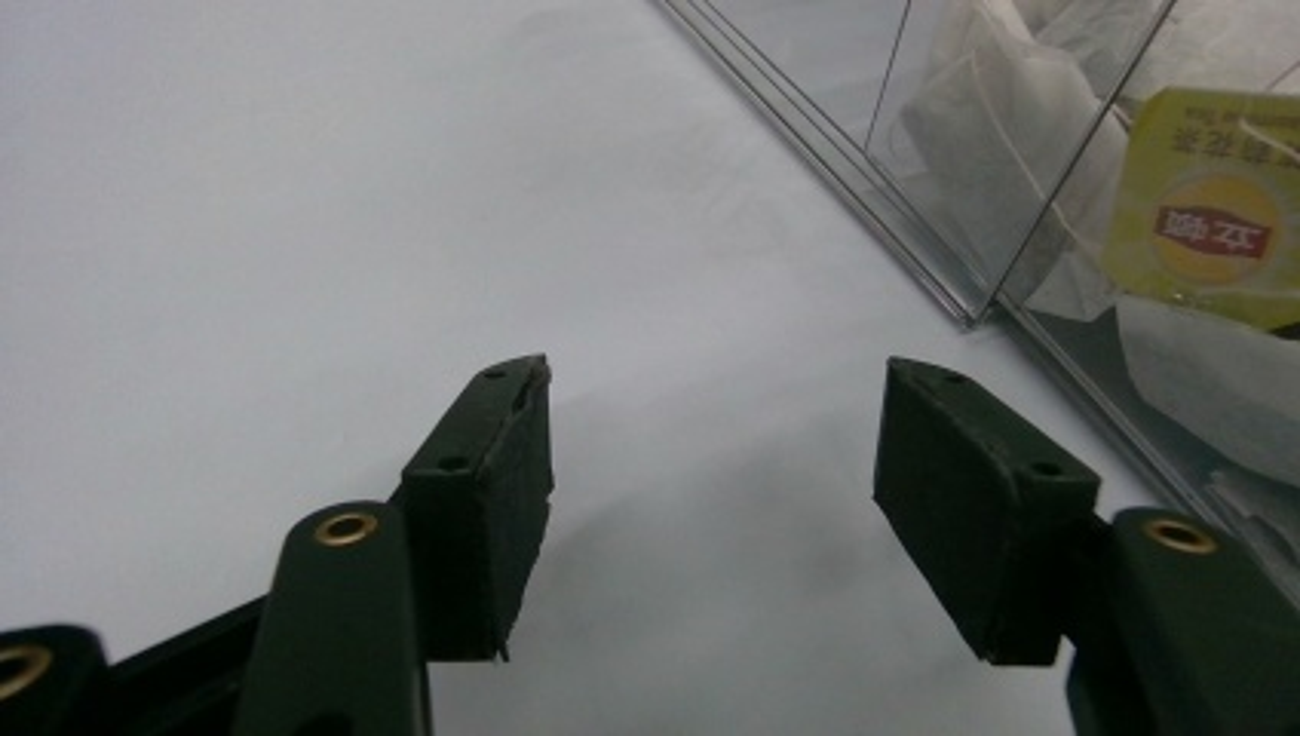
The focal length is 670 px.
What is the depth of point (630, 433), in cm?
12.9
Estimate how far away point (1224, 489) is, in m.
0.11
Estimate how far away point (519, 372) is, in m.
0.09
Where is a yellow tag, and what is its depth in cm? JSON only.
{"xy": [1203, 243], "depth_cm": 9.8}
